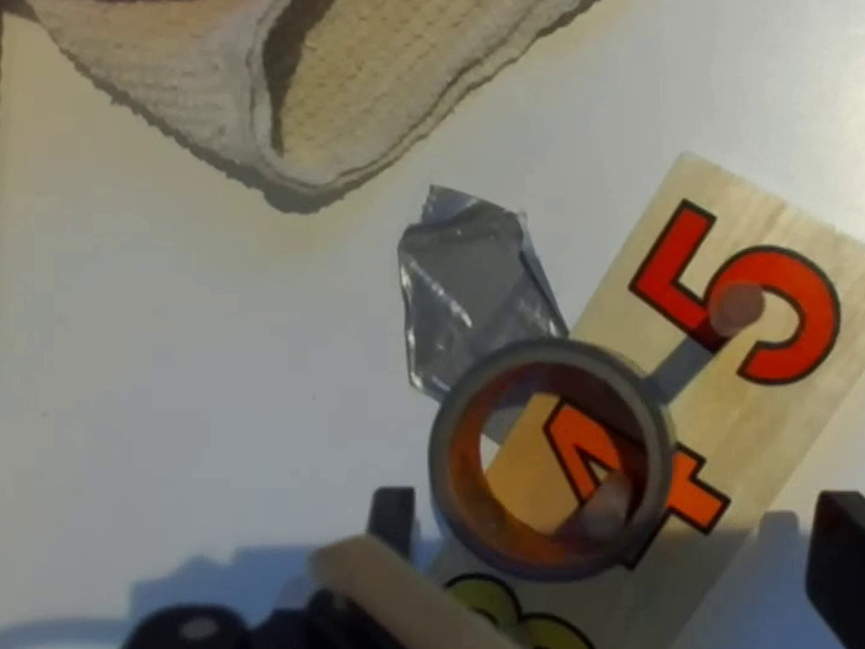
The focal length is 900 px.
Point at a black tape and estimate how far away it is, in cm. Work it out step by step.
Pixel: (476, 488)
Edge pixels: (535, 580), (564, 339)
Size in pixels = √((564 − 535)² + (580 − 339)²) = 243 px
True size ≈ 4.9 cm
Distance from the camera = focal length × true size / size in pixels = 900 × 4.9 / 243 = 18.1 cm
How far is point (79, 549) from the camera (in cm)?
24.1
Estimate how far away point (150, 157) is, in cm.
23.2
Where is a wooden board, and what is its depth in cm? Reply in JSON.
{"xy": [751, 458], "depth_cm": 18.8}
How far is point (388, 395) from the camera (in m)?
0.215
